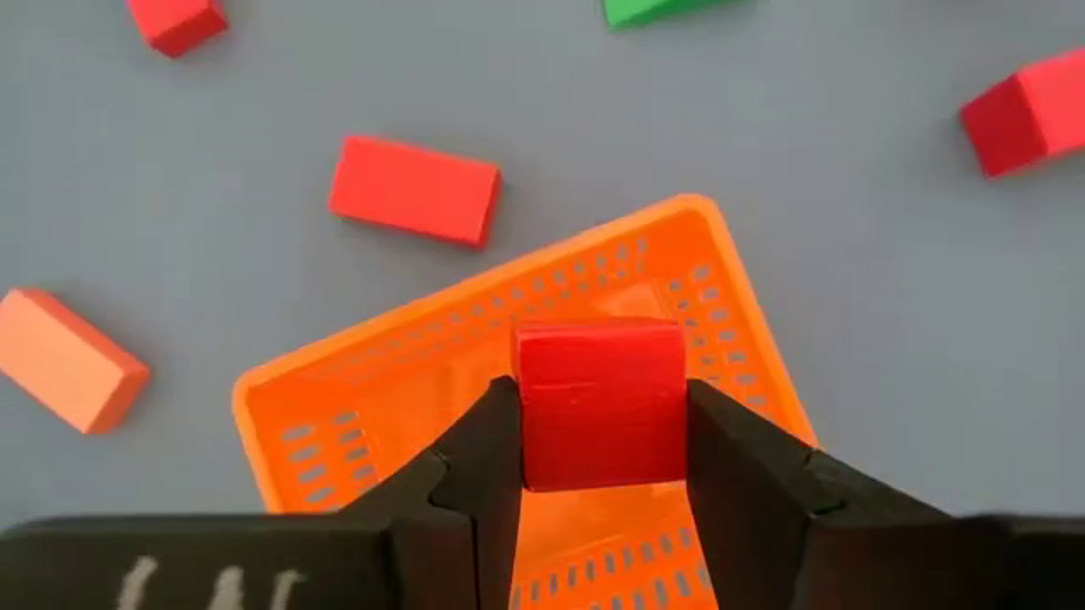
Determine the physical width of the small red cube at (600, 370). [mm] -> I'd put it at 28 millimetres.
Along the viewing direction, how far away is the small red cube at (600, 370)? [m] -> That's 0.094 metres.
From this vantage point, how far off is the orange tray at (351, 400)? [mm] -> Close to 208 millimetres.
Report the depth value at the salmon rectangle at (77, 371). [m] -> Depth: 0.209 metres.
